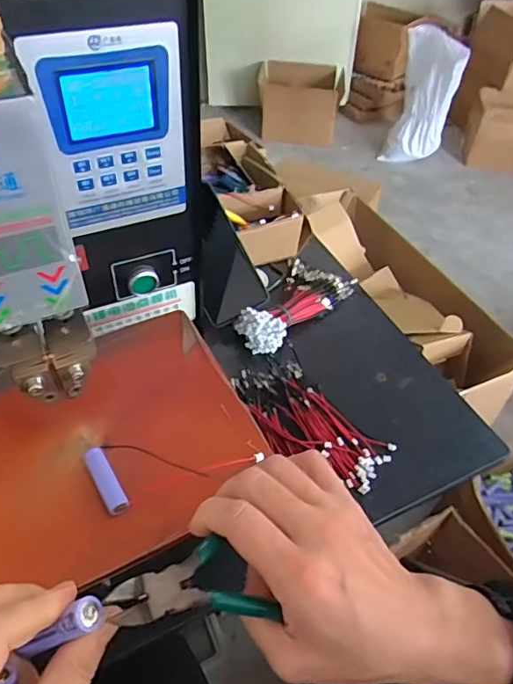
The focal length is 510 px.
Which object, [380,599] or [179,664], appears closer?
[380,599]

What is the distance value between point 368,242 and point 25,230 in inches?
48.92

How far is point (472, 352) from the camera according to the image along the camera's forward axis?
3.844 feet

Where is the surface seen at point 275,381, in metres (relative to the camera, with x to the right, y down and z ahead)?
(0.022, 0.045, 0.593)

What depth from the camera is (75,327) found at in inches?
13.29

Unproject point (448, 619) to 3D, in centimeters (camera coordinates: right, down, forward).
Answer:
(9.5, 13.7, 25.5)

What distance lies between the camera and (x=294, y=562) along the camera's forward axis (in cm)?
23.1

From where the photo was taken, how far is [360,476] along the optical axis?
0.52m

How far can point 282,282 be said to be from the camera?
708mm

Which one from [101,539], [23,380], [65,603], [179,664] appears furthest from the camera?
[179,664]

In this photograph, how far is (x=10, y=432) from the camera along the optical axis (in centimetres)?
39.2

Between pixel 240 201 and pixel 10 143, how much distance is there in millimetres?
497

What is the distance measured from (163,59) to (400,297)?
3.452 ft

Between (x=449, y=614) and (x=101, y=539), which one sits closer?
(x=449, y=614)

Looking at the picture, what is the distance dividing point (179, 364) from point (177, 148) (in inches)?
7.05

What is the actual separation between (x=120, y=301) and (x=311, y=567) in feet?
1.13

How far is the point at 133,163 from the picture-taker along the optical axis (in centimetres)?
40.8

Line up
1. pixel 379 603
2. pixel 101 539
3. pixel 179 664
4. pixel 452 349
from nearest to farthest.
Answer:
pixel 379 603
pixel 101 539
pixel 179 664
pixel 452 349

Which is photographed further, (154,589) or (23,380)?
(23,380)

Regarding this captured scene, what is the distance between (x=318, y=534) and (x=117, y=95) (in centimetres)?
32.1

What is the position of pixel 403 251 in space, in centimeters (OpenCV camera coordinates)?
(38.0, -23.5, 133.0)

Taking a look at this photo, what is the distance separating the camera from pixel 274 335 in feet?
1.98

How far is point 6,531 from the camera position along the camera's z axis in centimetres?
34.7
